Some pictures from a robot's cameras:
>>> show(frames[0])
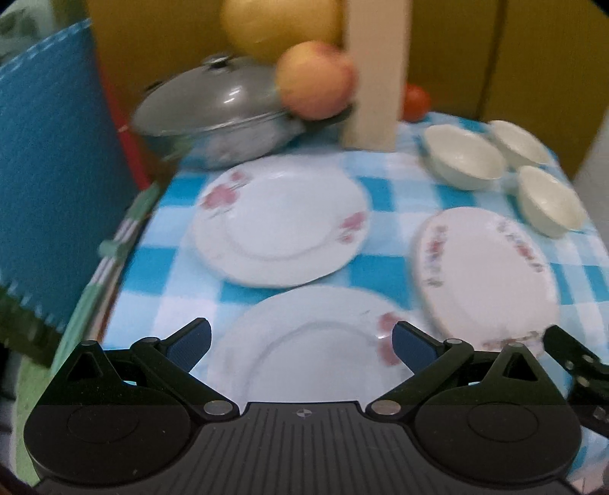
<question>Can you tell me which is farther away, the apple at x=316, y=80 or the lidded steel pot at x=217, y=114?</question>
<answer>The lidded steel pot is further away.</answer>
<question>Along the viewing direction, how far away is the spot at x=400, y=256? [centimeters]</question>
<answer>Roughly 25.3 cm from the viewpoint.</answer>
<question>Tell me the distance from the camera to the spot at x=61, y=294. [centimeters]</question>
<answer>It's roughly 44.2 cm from the lens.</answer>
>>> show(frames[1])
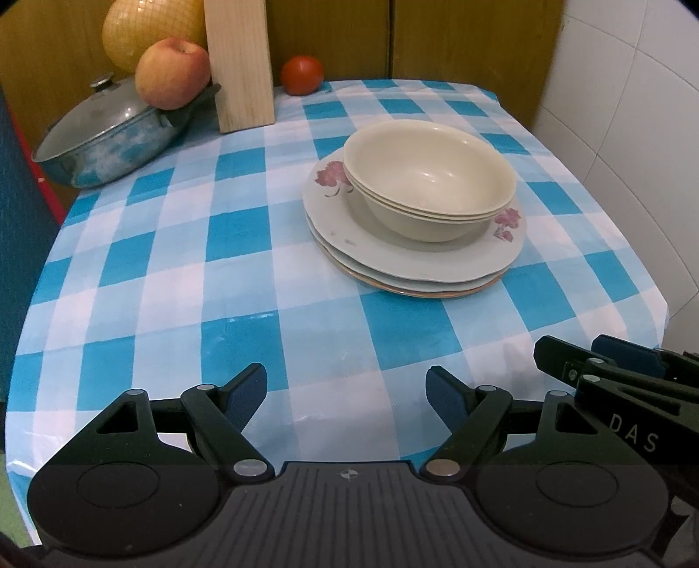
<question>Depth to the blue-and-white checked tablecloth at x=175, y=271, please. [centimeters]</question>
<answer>It's roughly 23.3 cm from the lens.</answer>
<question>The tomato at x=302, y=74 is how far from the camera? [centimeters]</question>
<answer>39.4 cm, roughly.</answer>
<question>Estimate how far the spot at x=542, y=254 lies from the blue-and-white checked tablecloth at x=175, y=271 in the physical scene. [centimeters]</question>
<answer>Best guess: 30.7 cm.</answer>
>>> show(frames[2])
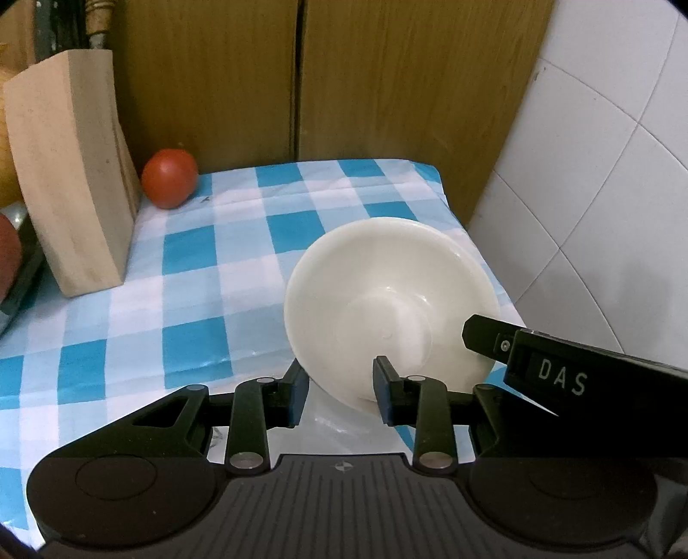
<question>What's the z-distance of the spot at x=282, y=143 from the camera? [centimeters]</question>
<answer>Looks like 37.0 cm.</answer>
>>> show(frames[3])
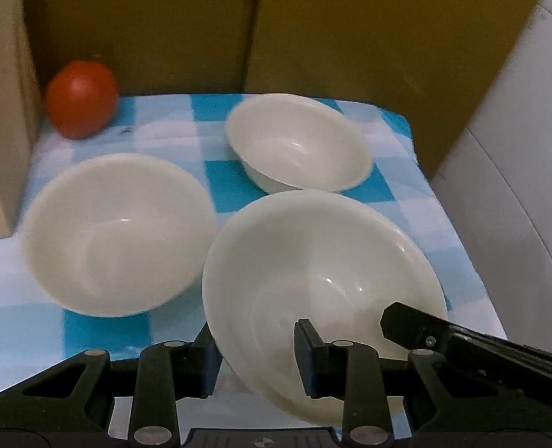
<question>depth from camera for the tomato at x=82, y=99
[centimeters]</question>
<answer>Around 24.7 cm.</answer>
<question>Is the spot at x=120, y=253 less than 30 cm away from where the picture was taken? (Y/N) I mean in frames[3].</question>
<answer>Y</answer>
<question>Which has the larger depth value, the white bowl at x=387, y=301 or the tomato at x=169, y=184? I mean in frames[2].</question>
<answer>It's the tomato.</answer>
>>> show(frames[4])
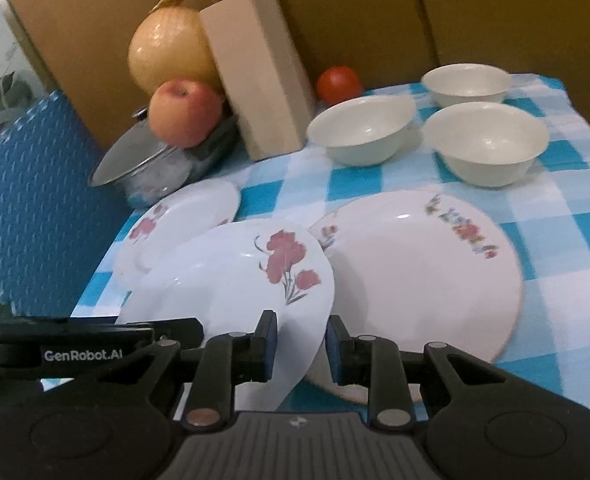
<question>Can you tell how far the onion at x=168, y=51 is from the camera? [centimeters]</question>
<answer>34.0 cm or so.</answer>
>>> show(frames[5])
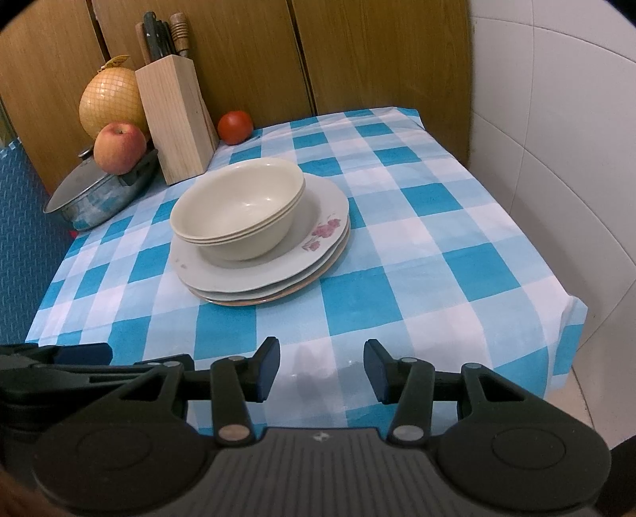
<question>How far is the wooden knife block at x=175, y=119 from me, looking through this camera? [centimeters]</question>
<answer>37.7 cm.</answer>
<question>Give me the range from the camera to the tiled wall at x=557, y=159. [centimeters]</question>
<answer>It's roughly 33.9 cm from the lens.</answer>
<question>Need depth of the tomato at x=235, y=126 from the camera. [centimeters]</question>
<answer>It's about 47.4 cm away.</answer>
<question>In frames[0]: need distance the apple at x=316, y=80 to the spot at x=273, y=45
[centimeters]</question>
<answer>Around 11.3 cm.</answer>
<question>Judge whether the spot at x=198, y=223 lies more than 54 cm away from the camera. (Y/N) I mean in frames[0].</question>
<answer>N</answer>
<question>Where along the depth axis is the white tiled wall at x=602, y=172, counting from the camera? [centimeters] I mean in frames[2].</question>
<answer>The camera is 31.0 cm from the white tiled wall at x=602, y=172.</answer>
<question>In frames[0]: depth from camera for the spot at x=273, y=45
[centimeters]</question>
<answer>25.6 cm from the camera.</answer>
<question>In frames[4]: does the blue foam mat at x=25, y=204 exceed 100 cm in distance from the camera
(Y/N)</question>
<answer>N</answer>
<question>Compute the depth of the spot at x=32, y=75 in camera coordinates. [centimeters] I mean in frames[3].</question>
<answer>The depth is 24.4 cm.</answer>
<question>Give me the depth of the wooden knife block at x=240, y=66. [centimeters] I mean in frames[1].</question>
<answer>Around 30.1 cm.</answer>
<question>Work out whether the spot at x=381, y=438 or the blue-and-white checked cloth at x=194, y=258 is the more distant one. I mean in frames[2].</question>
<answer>The blue-and-white checked cloth at x=194, y=258 is the farther one.</answer>
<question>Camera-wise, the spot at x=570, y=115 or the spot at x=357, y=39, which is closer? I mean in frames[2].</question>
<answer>Should be the spot at x=357, y=39.</answer>
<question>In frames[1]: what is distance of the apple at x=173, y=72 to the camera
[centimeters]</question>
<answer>That's 21.9 cm.</answer>
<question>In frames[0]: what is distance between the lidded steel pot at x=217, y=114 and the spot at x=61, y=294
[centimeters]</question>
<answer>Roughly 51.6 cm in a straight line.</answer>
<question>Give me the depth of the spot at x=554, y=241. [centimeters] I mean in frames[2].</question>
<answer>About 43.2 cm from the camera.</answer>
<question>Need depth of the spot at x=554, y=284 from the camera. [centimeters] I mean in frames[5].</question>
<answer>Somewhere near 20.1 cm.</answer>
